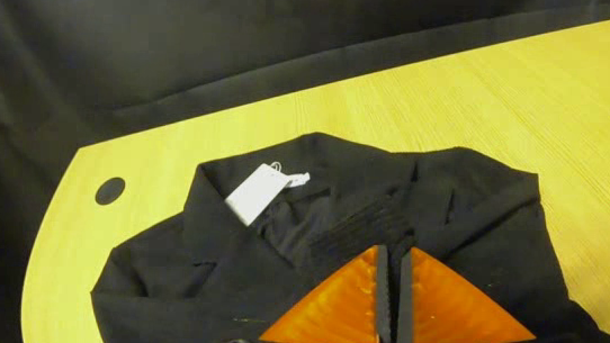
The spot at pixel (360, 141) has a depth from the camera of 38.6 cm.
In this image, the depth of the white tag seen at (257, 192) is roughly 35.4 cm.
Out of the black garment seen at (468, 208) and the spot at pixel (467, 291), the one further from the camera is the black garment seen at (468, 208).
